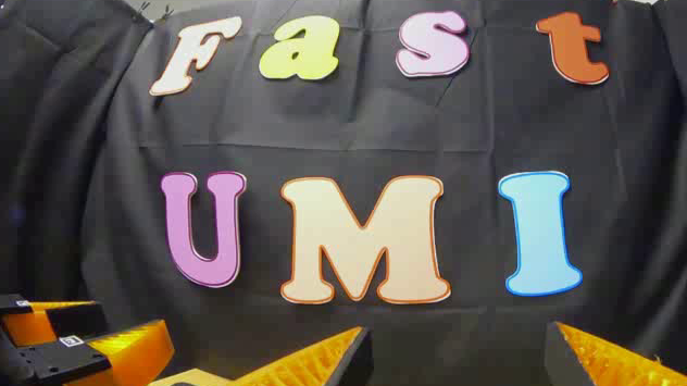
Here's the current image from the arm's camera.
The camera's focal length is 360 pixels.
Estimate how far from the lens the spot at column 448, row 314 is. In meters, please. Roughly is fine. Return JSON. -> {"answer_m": 0.68}
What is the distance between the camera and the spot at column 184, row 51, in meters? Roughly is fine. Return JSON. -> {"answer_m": 1.03}
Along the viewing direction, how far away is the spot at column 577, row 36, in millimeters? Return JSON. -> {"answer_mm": 732}
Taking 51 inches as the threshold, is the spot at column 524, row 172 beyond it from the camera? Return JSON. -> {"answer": false}
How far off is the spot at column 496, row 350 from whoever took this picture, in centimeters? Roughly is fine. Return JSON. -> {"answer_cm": 64}
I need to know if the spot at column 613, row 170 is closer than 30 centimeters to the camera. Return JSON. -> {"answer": false}
